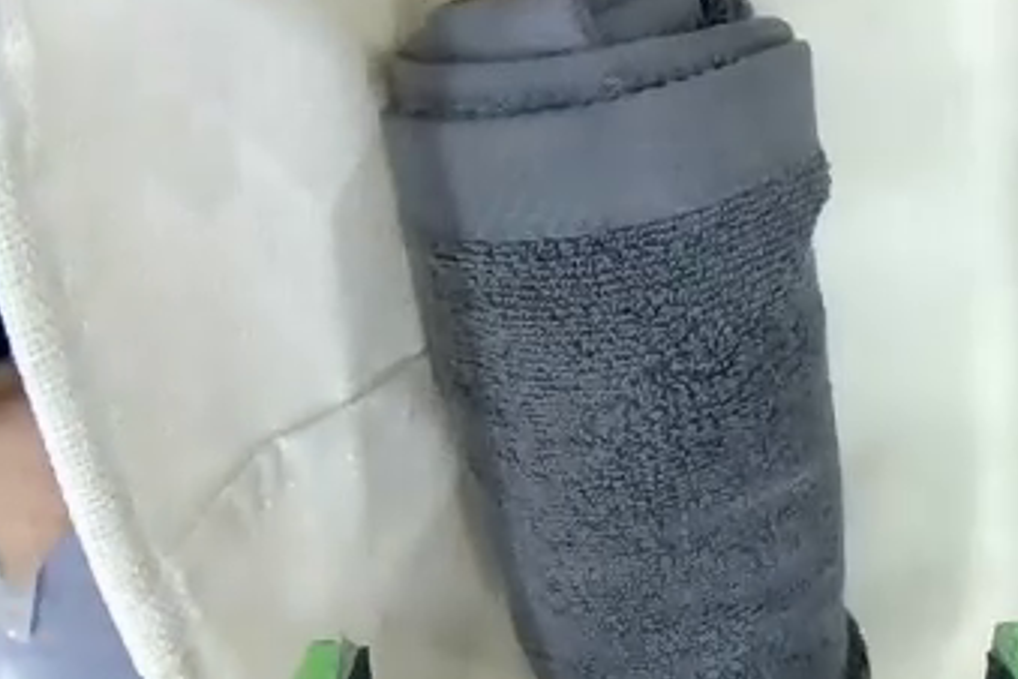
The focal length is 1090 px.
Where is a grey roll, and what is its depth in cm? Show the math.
Pixel: (638, 491)
Opposite edges: (456, 438), (827, 378)
Span in the image = √((827 − 456)² + (438 − 378)²) = 376 px
Real span ≈ 7.5 cm
Distance = focal length × real span ÷ span in the image = 1090 × 7.5 ÷ 376 = 21.7 cm
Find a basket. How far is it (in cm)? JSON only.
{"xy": [154, 217], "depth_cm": 16.2}
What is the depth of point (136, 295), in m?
0.16
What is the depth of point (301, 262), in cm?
19.7
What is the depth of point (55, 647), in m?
1.74
